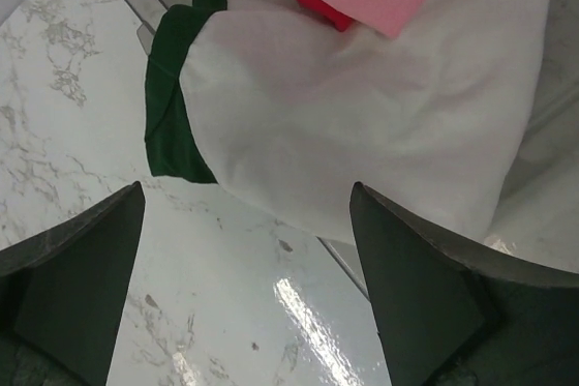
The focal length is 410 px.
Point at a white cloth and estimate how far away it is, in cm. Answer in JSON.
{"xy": [306, 109], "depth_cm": 21.2}
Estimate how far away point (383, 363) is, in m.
0.271
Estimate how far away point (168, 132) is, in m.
0.223
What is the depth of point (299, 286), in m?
0.294
